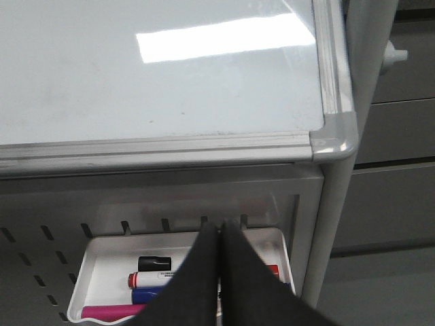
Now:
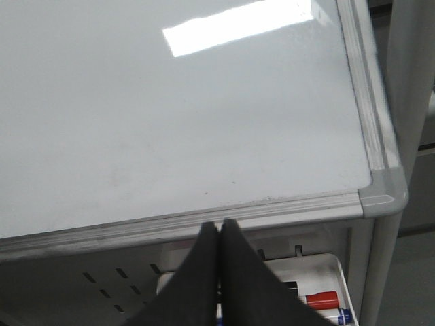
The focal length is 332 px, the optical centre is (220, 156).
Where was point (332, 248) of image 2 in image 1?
[278, 221]
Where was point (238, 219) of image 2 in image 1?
[182, 151]
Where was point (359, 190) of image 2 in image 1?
[310, 132]
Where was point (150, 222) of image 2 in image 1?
[83, 146]
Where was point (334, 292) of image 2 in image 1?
[276, 266]
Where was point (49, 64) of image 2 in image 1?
out of view
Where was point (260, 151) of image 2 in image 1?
[215, 85]
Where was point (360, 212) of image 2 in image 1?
[309, 153]
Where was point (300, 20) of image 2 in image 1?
out of view
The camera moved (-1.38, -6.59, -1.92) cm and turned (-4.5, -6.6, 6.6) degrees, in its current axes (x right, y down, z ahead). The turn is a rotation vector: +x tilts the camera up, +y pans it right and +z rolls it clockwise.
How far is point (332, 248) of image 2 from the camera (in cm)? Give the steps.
Same point in image 1: (278, 221)
Lens distortion: small
Corrected for the turn = (278, 221) rotated by (4.5, 6.6, -6.6) degrees = (323, 186)
Parallax in y = 186 − 248 = -62 px
Pixels from centre = 186 − 156 = 30 px
Depth = (focal length × move down − pixels from centre × move ahead) / parallax = (332 × (-6.59) − 30 × (-1.92)) / (-62) = (-2187.88 − (-57.6)) / (-62) = -2130.28 / (-62) = 34.4 cm
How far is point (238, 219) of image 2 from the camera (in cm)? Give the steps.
Same point in image 1: (182, 151)
Lens distortion: small
Corrected for the turn = (182, 151) rotated by (4.5, 6.6, -6.6) degrees = (218, 127)
Parallax in y = 127 − 219 = -92 px
Pixels from centre = 127 − 156 = -29 px
Depth = (focal length × move down − pixels from centre × move ahead) / parallax = (332 × (-6.59) − (-29) × (-1.92)) / (-92) = (-2187.88 − 55.68) / (-92) = -2243.56 / (-92) = 24.4 cm
